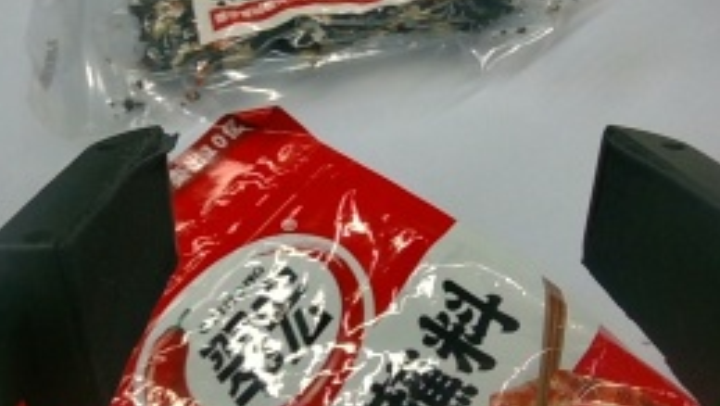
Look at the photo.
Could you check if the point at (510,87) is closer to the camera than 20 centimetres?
no

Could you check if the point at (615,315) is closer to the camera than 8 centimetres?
no

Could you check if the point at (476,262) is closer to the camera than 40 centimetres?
yes

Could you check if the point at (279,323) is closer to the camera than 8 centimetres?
no

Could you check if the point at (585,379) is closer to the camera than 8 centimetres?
no

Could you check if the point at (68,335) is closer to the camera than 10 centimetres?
yes

